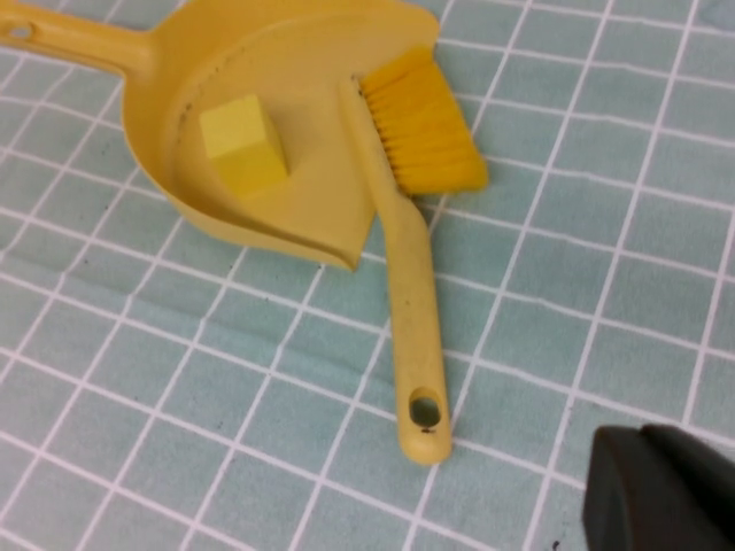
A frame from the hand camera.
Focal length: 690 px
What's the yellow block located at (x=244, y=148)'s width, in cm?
Roughly 4.1 cm.
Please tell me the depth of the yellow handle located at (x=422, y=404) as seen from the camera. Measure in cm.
Roughly 32.2 cm.
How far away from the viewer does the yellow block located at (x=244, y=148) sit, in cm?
Roughly 38.2 cm.
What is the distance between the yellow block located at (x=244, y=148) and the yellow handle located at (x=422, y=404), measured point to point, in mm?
Roughly 171 mm.
